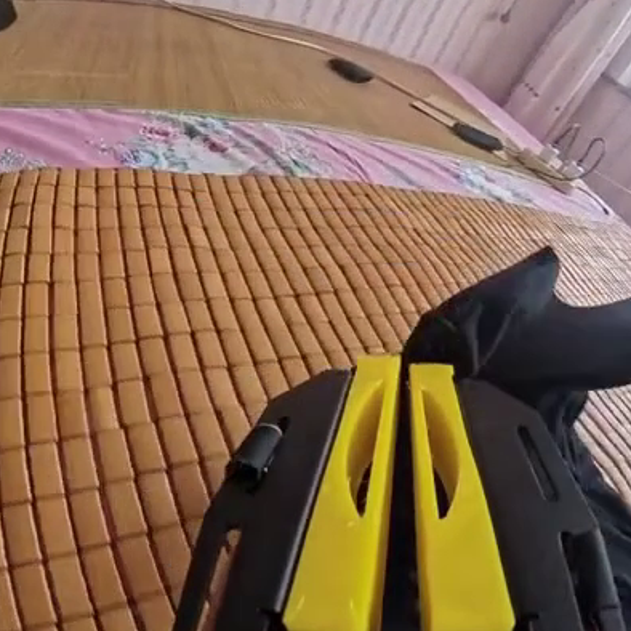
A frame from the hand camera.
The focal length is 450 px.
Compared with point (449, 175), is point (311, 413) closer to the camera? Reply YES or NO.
YES
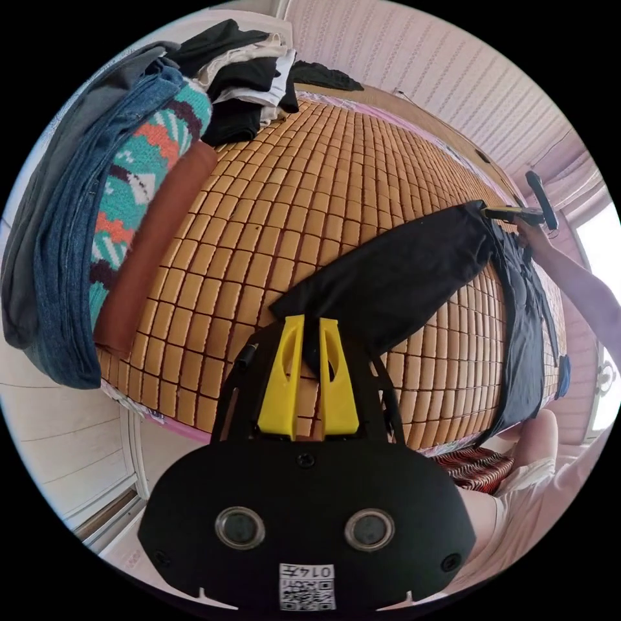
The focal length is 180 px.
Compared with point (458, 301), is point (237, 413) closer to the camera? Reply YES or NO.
YES
